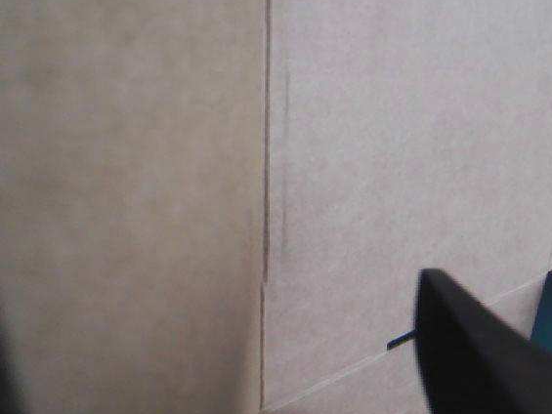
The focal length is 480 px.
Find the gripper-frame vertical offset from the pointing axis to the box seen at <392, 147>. 2.1 centimetres up
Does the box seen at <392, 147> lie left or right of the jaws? Right
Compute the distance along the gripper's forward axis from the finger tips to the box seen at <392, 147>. 6.9 centimetres
